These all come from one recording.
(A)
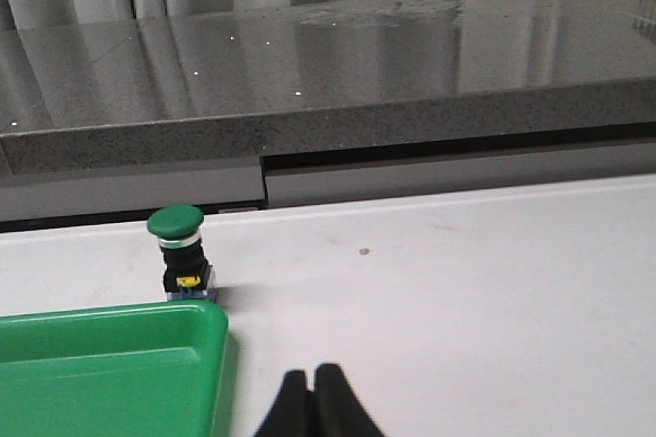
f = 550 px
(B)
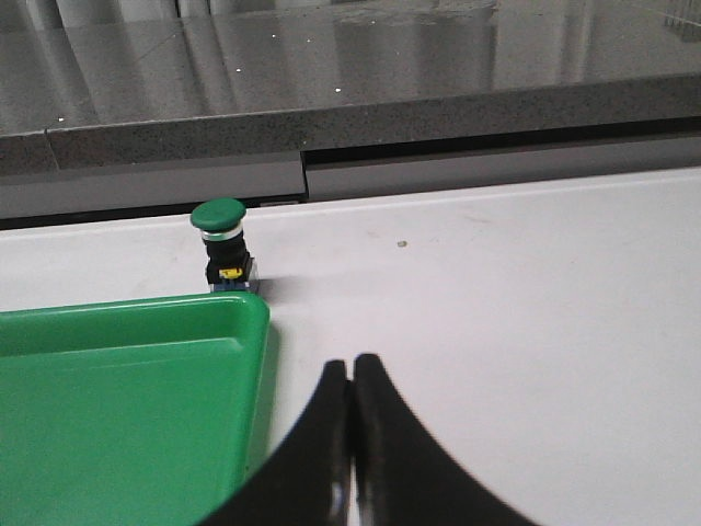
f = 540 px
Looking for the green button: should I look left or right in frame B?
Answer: left
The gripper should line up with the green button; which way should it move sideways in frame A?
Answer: left
